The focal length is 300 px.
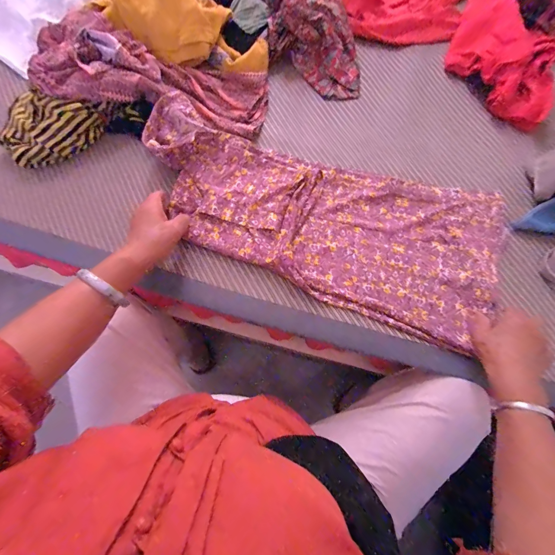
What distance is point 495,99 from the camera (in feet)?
1.857

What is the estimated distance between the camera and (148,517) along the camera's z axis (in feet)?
0.687

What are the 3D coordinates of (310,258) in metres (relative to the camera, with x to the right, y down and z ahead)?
(0.056, -0.031, 0.499)

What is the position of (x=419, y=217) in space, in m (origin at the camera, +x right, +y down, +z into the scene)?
(0.249, -0.106, 0.524)

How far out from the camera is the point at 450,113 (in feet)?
1.933

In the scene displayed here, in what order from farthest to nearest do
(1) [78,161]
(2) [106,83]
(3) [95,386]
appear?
(1) [78,161] → (2) [106,83] → (3) [95,386]

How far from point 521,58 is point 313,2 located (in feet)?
1.351

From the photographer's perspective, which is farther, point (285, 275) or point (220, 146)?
point (220, 146)

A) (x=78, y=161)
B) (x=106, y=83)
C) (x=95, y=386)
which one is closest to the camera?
(x=95, y=386)

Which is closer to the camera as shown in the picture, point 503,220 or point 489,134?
point 503,220

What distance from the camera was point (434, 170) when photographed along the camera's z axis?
22.84 inches

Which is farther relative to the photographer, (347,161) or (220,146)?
(347,161)

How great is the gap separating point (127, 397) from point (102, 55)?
0.563 meters

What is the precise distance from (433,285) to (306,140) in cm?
36.3

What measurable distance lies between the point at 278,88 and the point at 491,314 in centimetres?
56.1

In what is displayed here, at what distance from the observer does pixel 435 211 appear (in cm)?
52.4

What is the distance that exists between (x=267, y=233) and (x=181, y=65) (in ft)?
1.237

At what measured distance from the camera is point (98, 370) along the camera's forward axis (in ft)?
1.489

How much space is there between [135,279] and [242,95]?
399 mm

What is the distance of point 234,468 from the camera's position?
26.7 centimetres

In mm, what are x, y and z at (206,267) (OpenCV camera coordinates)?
(-117, -17, 492)

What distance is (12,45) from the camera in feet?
1.912

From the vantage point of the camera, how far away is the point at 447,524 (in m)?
0.319
